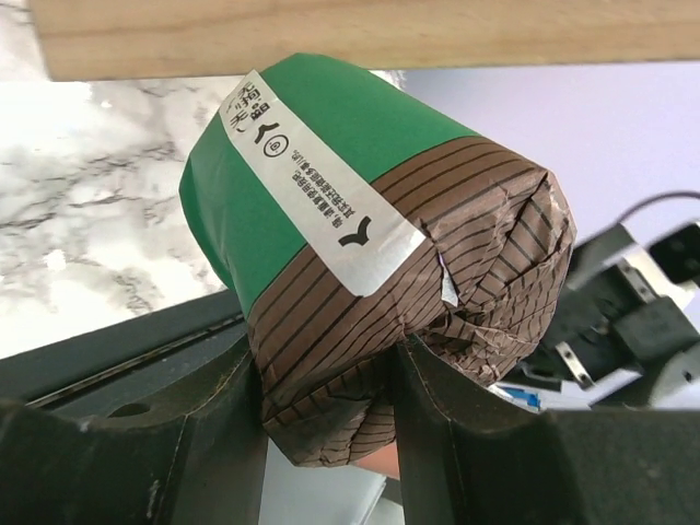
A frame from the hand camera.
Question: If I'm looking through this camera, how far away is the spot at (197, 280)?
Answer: 13.4 inches.

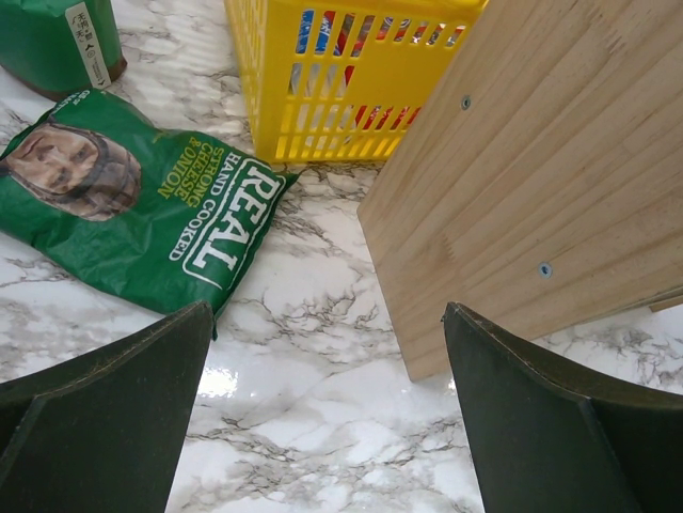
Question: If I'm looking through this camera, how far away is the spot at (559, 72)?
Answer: 8.7 inches.

